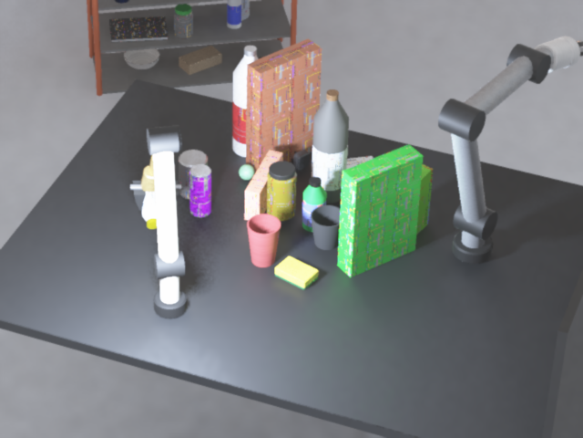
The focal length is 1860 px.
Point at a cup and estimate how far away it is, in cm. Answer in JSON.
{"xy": [326, 226], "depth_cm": 453.4}
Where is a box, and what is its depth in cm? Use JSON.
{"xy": [260, 186], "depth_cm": 464.0}
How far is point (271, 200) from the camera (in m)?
4.64
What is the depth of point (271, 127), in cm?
475.8
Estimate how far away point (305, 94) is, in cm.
477.6
